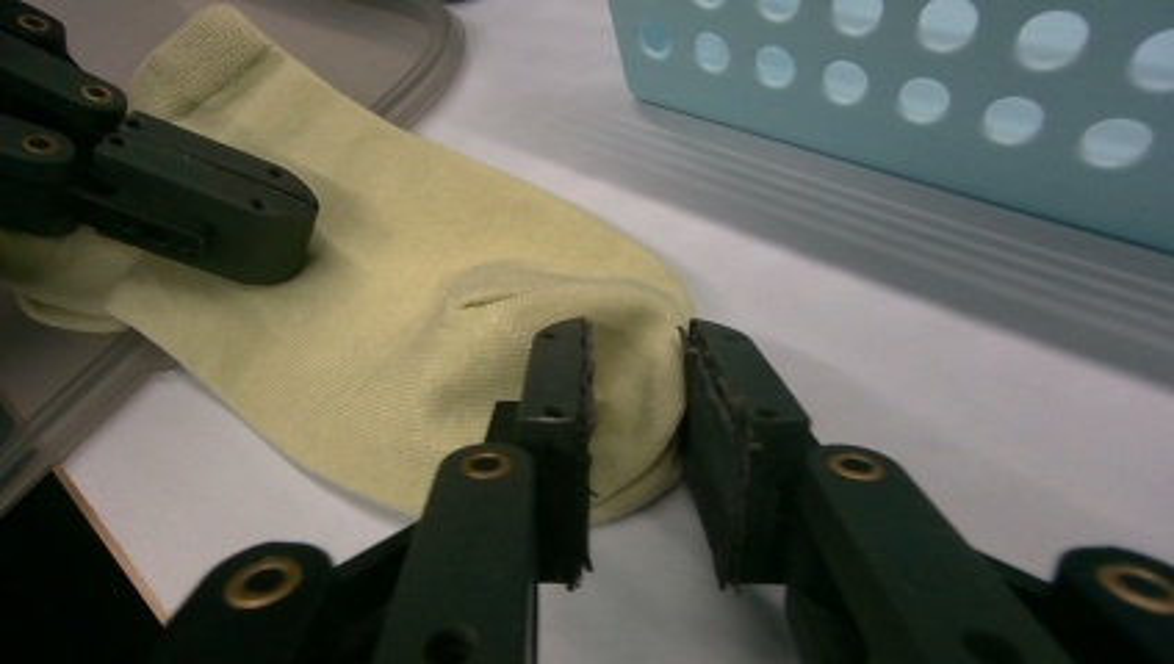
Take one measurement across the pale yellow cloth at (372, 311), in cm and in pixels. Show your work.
Real size: about 7.6 cm
Edges: (290, 455), (461, 158)
Size in the image = sqrt((461 - 290)^2 + (455 - 158)^2) = 343 px
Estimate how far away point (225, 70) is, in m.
0.16
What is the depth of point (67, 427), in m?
0.14
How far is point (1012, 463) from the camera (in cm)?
9.7
